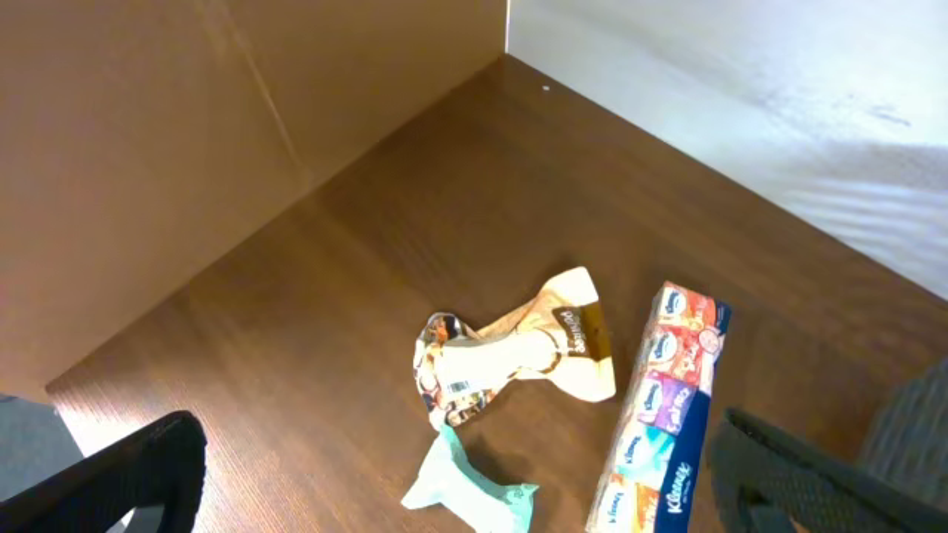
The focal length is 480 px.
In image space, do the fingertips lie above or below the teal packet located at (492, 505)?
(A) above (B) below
(A)
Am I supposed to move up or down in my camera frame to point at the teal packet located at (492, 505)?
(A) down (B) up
(A)
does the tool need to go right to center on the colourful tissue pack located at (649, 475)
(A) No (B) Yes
(B)
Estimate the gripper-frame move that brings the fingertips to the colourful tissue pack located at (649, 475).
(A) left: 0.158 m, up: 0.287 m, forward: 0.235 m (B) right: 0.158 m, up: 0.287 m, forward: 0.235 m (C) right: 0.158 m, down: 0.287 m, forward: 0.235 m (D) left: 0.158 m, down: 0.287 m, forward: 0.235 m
(C)
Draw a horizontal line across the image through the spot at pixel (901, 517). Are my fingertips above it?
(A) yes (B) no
(A)
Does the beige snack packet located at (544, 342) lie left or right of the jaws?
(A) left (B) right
(B)
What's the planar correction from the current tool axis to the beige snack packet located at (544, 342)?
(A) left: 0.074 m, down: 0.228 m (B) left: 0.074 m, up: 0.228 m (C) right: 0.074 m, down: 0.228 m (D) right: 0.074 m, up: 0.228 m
(C)
